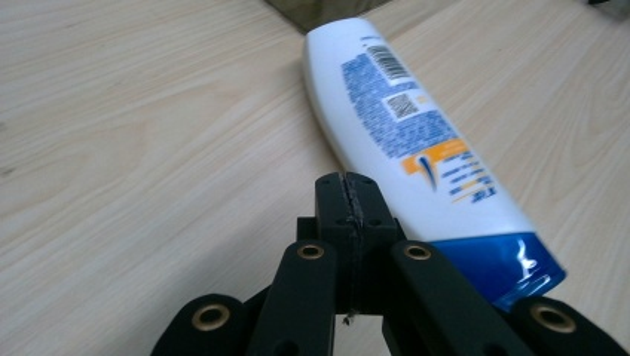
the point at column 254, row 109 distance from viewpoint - 18.5 centimetres
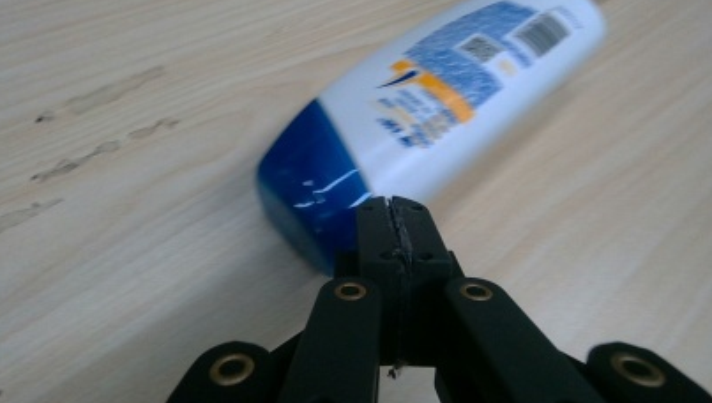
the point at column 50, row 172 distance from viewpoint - 13.5 centimetres
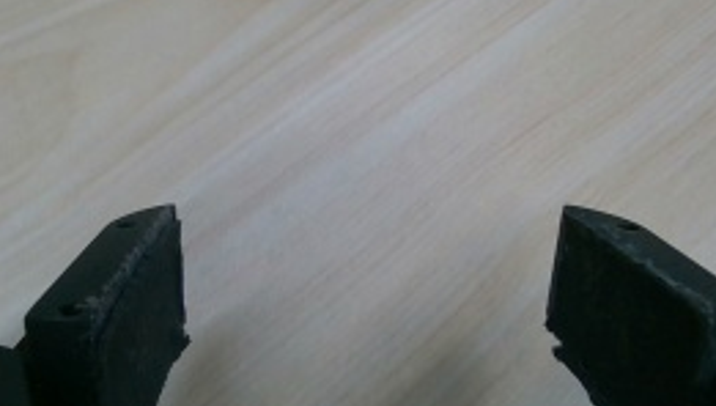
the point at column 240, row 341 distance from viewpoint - 11.7 centimetres
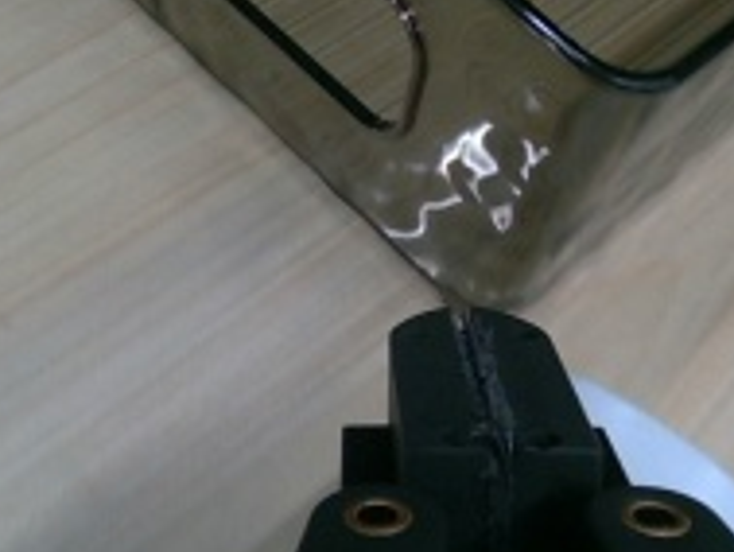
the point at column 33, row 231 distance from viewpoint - 17.5 centimetres
